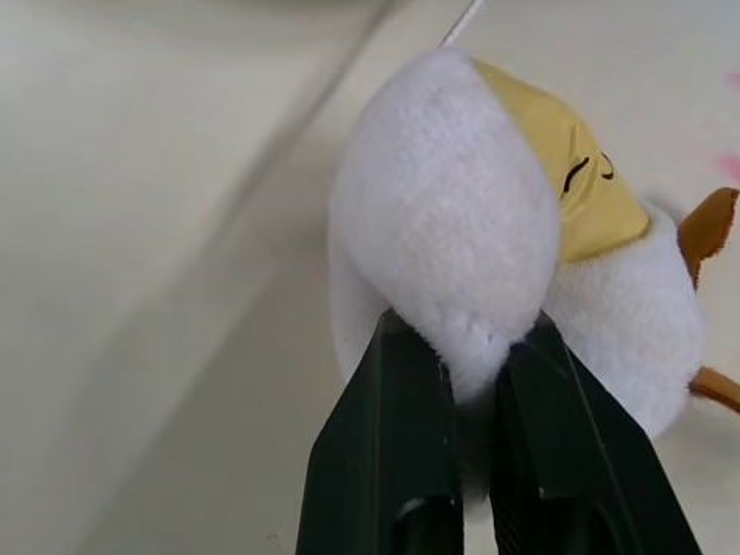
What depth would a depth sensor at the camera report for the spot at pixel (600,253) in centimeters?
The camera is 9 centimetres from the spot at pixel (600,253).
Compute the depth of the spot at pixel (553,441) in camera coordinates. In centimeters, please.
Estimated at 6 centimetres.
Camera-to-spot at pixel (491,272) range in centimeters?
Roughly 7 centimetres.
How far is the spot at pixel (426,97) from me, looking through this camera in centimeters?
Approximately 8 centimetres.
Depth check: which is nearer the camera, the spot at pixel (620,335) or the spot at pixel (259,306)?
It's the spot at pixel (620,335).
